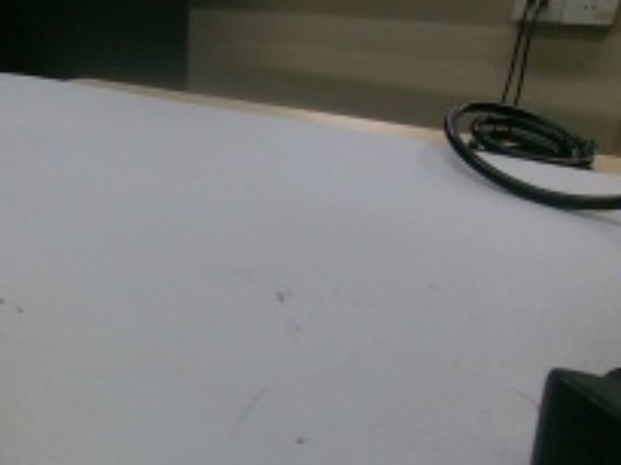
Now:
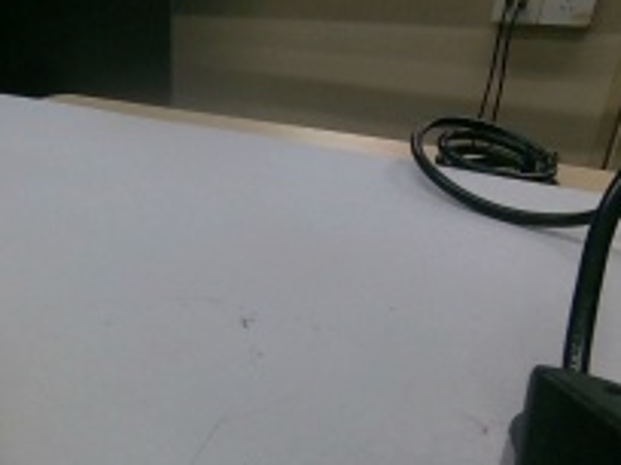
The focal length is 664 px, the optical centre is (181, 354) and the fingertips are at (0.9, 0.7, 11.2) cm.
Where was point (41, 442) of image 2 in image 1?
[71, 411]
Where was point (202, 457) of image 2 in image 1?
[242, 428]
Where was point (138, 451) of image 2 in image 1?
[175, 421]
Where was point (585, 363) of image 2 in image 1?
out of view
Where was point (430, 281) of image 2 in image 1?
[473, 261]
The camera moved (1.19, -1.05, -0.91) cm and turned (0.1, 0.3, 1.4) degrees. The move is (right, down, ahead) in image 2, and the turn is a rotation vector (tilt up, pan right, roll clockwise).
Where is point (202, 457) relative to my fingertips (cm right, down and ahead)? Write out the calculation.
In image 1: (242, 428)
Lens distortion: small
Corrected for the turn = (242, 428) rotated by (-0.1, -0.3, -1.4) degrees = (240, 428)
Shift in x = 240 - 202 = 38 px
Pixels from centre = 240 - 181 = 59 px
Depth = (focal length · move right - pixels from centre · move ahead) / shift = (664 · 1.19 - 59 · (-0.91)) / 38 = (790.16 - (-53.69)) / 38 = 843.85 / 38 = 22.2 cm
Right of the camera = (x - centre x) · depth / focal length = (202 - 181) · 22.2 / 664 = 0.7 cm
Down from the camera = (y - centre y) · depth / focal length = (457 - 354) · 22.2 / 664 = 3.4 cm
Offset = (right, down, depth) - fingertips = (0.7, 3.4, 22.2) - (0.9, 0.7, 11.2) = (-0.2, 2.7, 11.0) cm
Would closing now pinch that exact spot? no
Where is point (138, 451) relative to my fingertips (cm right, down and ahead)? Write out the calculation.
In image 1: (175, 421)
Lens distortion: small
Corrected for the turn = (175, 421) rotated by (-0.1, -0.3, -1.4) degrees = (173, 422)
Shift in x = 173 - 138 = 35 px
Pixels from centre = 173 - 181 = -8 px
Depth = (focal length · move right - pixels from centre · move ahead) / shift = (664 · 1.19 - (-8) · (-0.91)) / 35 = (790.16 - 7.28) / 35 = 782.88 / 35 = 22.4 cm
Right of the camera = (x - centre x) · depth / focal length = (138 - 181) · 22.4 / 664 = -1.5 cm
Down from the camera = (y - centre y) · depth / focal length = (451 - 354) · 22.4 / 664 = 3.3 cm
Offset = (right, down, depth) - fingertips = (-1.5, 3.3, 22.4) - (0.9, 0.7, 11.2) = (-2.4, 2.6, 11.2) cm
Would closing now pinch that exact spot? no
